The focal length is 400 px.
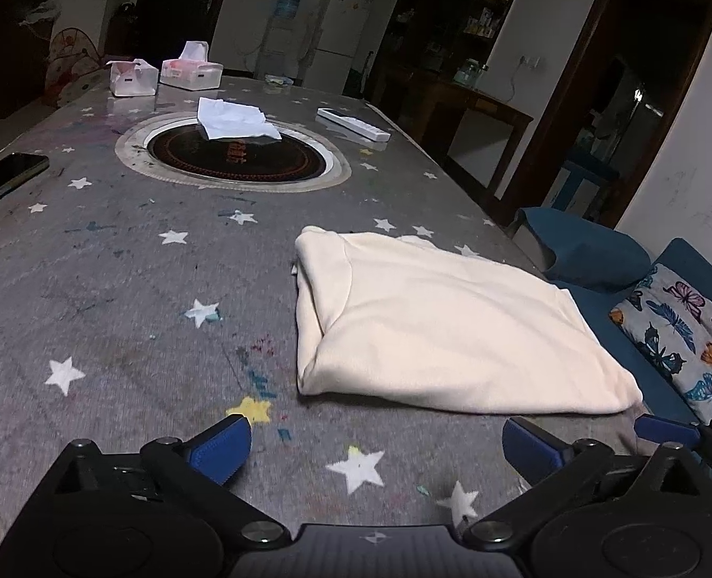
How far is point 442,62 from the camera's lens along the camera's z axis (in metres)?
3.43

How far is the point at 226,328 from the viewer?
0.22 metres

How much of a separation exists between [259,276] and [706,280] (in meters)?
1.66

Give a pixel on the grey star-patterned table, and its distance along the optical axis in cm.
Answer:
(111, 295), 21.4 cm

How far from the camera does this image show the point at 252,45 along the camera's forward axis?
3886 mm

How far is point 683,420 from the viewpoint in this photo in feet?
2.69

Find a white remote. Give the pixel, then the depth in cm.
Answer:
(354, 125), 68.2 cm

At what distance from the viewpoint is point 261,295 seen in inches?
10.13

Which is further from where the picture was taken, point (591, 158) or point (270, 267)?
point (591, 158)

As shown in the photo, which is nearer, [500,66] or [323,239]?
[323,239]

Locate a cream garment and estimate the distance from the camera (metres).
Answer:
(444, 322), 0.254 metres

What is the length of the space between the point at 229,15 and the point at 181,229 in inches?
185.69

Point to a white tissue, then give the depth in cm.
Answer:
[235,121], 55.4 cm

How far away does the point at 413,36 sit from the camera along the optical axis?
3.67m

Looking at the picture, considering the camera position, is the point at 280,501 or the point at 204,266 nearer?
the point at 280,501

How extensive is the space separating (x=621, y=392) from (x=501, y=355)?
0.403ft

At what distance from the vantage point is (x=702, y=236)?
120.8 cm

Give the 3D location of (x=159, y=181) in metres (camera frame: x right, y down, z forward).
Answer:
(-0.196, -0.110, 0.348)

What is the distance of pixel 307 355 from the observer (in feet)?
0.72

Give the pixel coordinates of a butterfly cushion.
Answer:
(693, 332)

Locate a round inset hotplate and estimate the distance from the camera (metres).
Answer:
[238,158], 0.455 metres

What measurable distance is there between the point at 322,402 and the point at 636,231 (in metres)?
1.96

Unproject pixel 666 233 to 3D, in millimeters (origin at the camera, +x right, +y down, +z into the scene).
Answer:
(1425, -296, 1393)
